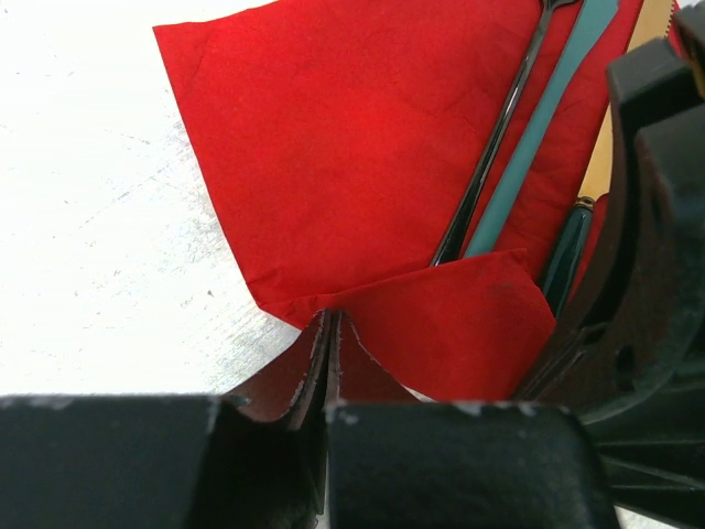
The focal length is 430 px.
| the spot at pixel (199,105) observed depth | 15.3 cm |
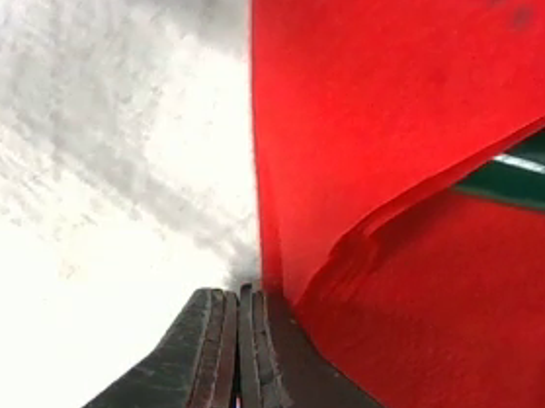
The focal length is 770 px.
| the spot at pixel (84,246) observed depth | 17.2 cm |
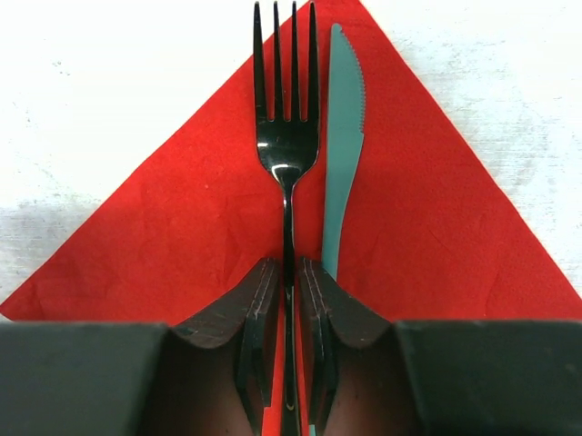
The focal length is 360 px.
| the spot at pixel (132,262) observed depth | 15.6 cm |
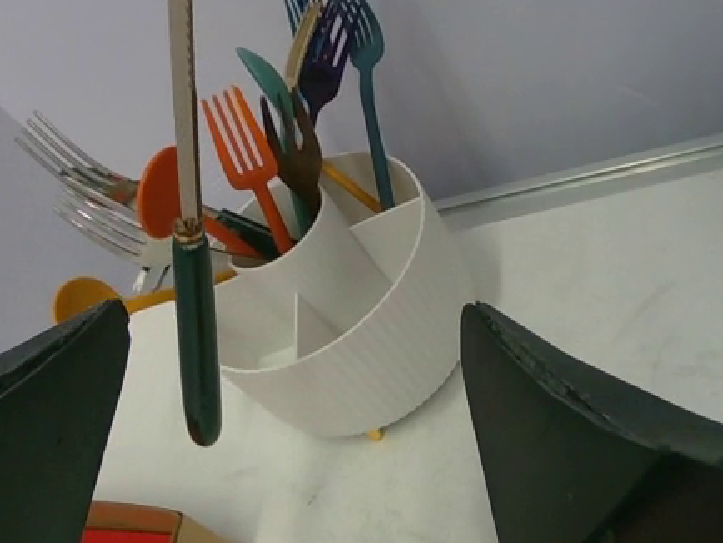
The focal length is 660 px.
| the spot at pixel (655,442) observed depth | 7.6 cm |
